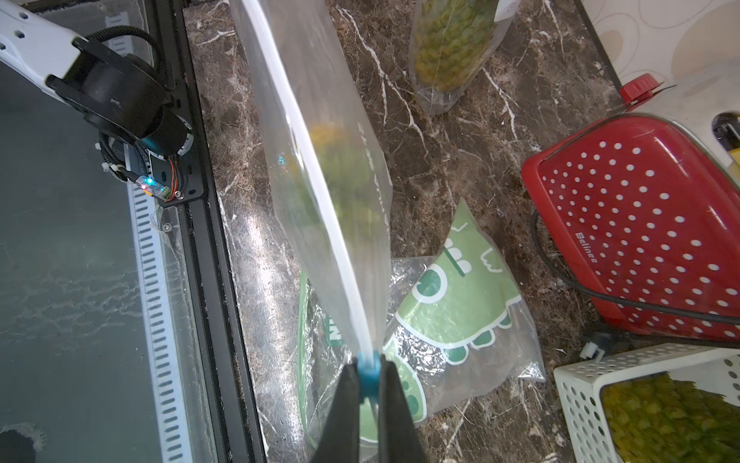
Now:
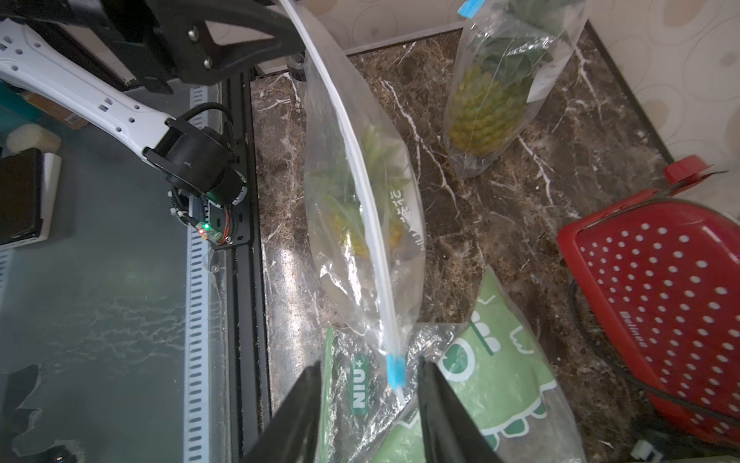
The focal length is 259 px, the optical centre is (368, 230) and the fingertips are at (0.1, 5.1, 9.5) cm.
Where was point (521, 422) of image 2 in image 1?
[488, 333]
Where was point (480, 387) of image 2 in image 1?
[452, 306]
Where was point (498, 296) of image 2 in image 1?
[470, 223]
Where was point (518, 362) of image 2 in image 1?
[488, 280]
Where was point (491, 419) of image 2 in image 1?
[461, 333]
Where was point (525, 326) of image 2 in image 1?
[494, 248]
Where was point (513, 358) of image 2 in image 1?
[483, 277]
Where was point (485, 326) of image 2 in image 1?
[457, 251]
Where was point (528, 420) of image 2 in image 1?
[494, 331]
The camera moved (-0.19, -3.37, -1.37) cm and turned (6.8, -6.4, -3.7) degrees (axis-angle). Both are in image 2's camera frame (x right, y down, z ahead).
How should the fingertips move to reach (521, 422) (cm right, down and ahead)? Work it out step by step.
Same point in image 1: (488, 333)
Lens distortion: small, but non-square pixels can throw off triangulation
Depth by eye ≈ 26.3 cm
Right of the camera ≈ 15.5 cm
Down from the camera ≈ 18.2 cm
Offset = (right, down, depth) - fingertips = (15.5, 18.2, 26.3) - (0.1, 5.1, 9.5) = (15.4, 13.1, 16.8) cm
Would the fingertips close on that exact spot? no
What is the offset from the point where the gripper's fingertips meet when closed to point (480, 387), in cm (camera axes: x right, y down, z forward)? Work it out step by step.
Same point in image 1: (452, 306)
Lens distortion: small, but non-square pixels can throw off triangulation
Depth by eye ≈ 28.0 cm
Right of the camera ≈ 12.1 cm
Down from the camera ≈ 15.8 cm
Offset = (right, down, depth) - fingertips = (12.1, 15.8, 28.0) - (0.1, 5.1, 9.5) = (12.0, 10.7, 18.5) cm
Would the fingertips close on that exact spot? no
